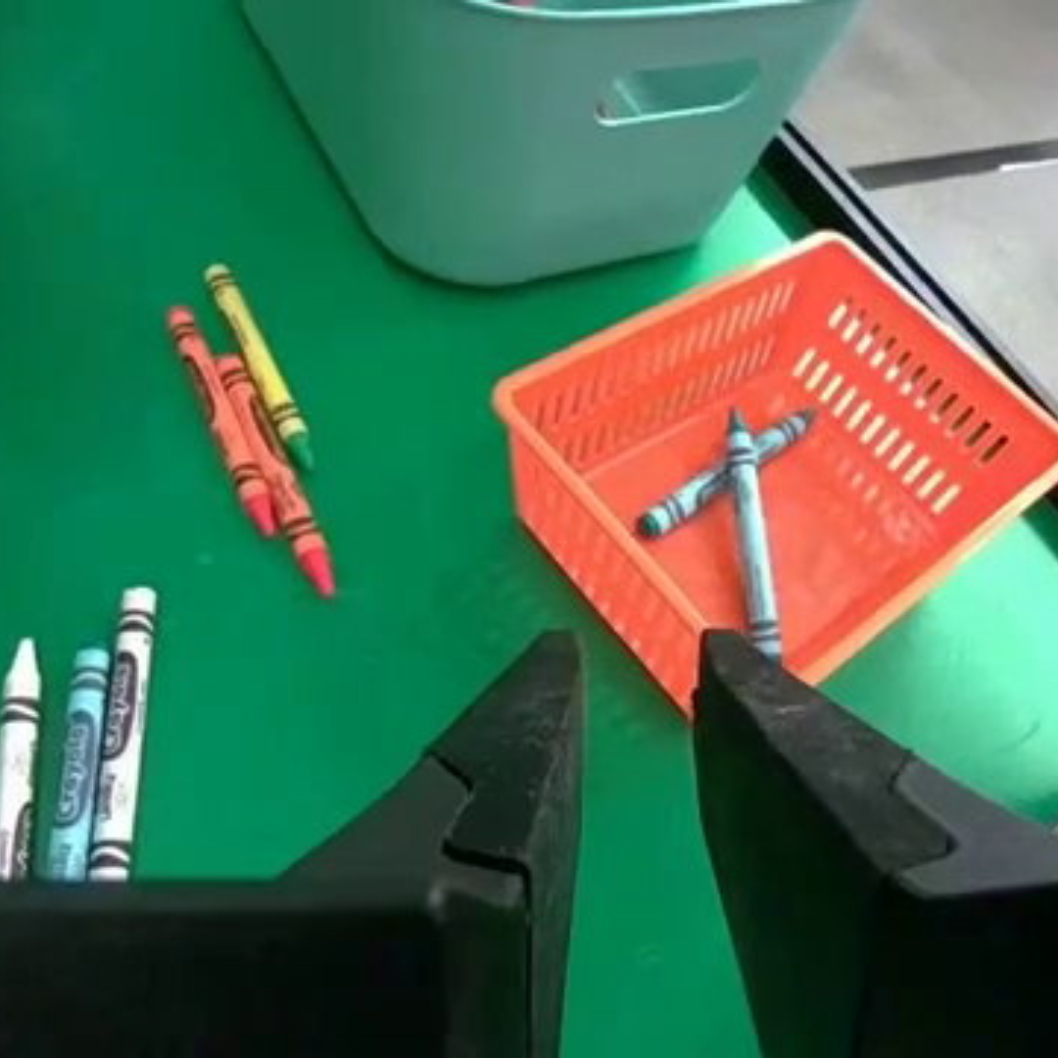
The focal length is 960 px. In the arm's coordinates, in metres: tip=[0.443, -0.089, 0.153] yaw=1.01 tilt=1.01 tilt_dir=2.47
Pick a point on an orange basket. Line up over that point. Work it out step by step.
Orange basket: pixel (933, 454)
Spot straight below the gripper: (501, 968)
Error right in the picture ≈ 0.139 m
Error up in the picture ≈ 0.164 m
Picture right, in the arm's axes = (cos(yaw), sin(yaw)) = (cos(1.01), sin(1.01)) = (0.532, 0.847)
Picture up, in the arm's axes = (-sin(yaw), cos(yaw)) = (-0.847, 0.532)
Move = error right × picture right + error up × picture up = 0.139 × (0.532, 0.847) + 0.164 × (-0.847, 0.532) = (-0.065, 0.205) m
Target = tip + move = (0.443, -0.089) + (-0.065, 0.205) = (0.378, 0.116) m
Distance to move = √((-0.065)² + 0.205²) = 0.215 m
Lined up already (within 0.02 m)? 0.215 ≥ 0.02, so no
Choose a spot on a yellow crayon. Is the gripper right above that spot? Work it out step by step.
Yellow crayon: pixel (286, 415)
Spot straight below the gripper: (501, 968)
Error right in the picture ≈ -0.077 m
Error up in the picture ≈ 0.154 m
Picture right, in the arm's axes = (cos(yaw), sin(yaw)) = (cos(1.01), sin(1.01)) = (0.532, 0.847)
Picture up, in the arm's axes = (-sin(yaw), cos(yaw)) = (-0.847, 0.532)
Move = error right × picture right + error up × picture up = -0.077 × (0.532, 0.847) + 0.154 × (-0.847, 0.532) = (-0.171, 0.017) m
Target = tip + move = (0.443, -0.089) + (-0.171, 0.017) = (0.272, -0.072) m
Distance to move = √((-0.171)² + 0.017²) = 0.172 m
Lined up (within 0.02 m)? 0.172 ≥ 0.02, so no
